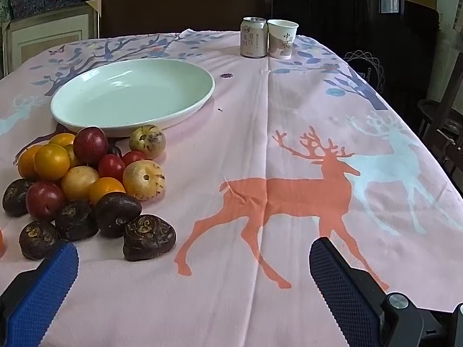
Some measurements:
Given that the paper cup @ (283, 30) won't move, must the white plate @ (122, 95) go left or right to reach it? right
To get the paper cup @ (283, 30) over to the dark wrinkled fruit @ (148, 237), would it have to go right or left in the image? left
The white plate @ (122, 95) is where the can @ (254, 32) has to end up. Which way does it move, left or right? left
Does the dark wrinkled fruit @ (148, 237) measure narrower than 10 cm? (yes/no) yes
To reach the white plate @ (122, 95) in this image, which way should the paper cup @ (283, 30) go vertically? down
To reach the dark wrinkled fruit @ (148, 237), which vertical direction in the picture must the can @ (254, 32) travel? down
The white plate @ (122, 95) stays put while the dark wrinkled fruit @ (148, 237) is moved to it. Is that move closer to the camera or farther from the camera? farther
